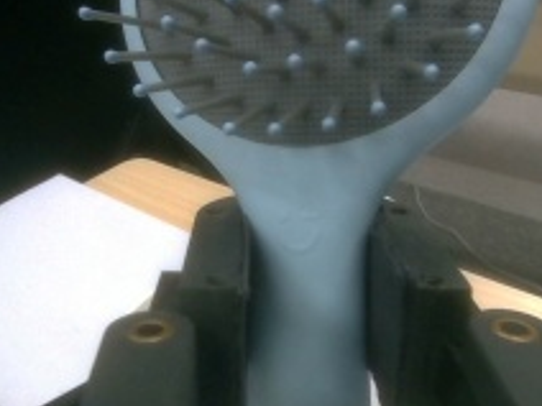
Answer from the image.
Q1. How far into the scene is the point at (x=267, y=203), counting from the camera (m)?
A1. Maybe 0.091 m.

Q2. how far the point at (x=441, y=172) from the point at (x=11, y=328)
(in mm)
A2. roughly 1667 mm

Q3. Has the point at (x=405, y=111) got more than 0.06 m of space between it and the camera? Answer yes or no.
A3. yes

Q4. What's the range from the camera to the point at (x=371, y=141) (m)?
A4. The depth is 0.088 m.

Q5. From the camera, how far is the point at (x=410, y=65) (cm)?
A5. It's roughly 8.3 cm from the lens.

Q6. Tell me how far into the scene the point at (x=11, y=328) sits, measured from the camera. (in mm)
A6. Approximately 388 mm.

